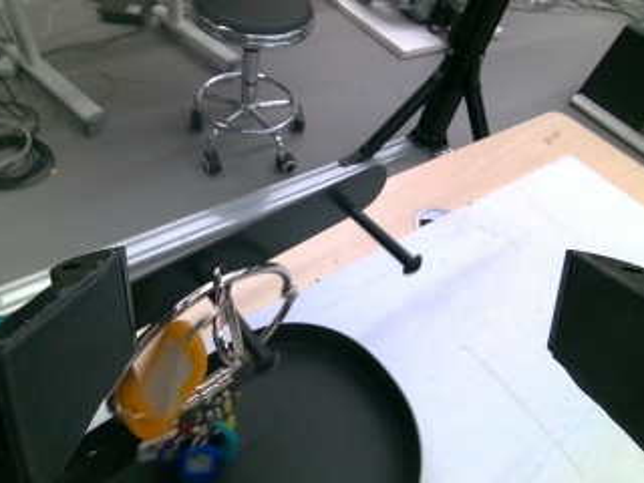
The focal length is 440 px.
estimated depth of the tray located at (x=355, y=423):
307mm
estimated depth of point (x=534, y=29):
2526mm
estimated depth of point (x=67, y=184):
1221mm
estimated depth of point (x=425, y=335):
364mm
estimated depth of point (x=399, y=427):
305mm
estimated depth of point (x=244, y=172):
1381mm
